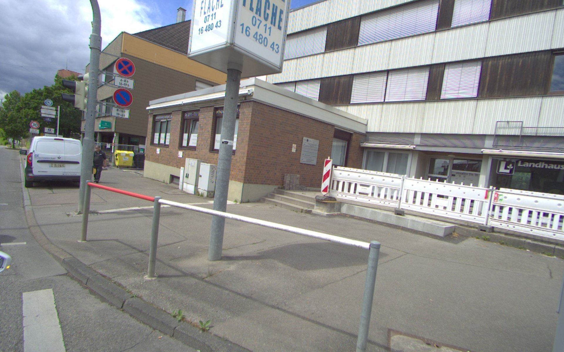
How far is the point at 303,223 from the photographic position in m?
7.60

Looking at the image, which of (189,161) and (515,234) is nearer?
(515,234)

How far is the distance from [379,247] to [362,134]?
391 inches

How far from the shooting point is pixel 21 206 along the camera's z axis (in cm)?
735

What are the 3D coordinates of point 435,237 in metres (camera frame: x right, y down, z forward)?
(3.72, 1.27, 7.10)

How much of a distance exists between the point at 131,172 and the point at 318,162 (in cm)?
1619

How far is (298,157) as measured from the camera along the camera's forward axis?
39.2 ft

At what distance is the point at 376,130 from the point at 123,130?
20939mm

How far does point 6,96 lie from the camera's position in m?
56.3

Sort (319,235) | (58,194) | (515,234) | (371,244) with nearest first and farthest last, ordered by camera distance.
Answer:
1. (371,244)
2. (319,235)
3. (515,234)
4. (58,194)

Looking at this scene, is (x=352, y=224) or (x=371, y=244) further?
(x=352, y=224)

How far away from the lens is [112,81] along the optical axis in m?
6.40

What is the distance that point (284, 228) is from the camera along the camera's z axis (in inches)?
266

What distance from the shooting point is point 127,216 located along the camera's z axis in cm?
674

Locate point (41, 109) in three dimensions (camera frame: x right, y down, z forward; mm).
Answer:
(-30034, -8953, 36022)

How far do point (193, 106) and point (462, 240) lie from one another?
38.6 ft

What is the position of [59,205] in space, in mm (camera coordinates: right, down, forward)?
(-5758, 542, 7459)

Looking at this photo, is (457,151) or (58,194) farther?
(457,151)

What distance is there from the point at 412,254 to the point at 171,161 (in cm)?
1303

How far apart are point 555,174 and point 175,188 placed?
74.4 feet

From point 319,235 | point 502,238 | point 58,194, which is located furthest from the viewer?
point 58,194

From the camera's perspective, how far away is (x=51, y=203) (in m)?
7.65

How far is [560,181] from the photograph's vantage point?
59.3ft
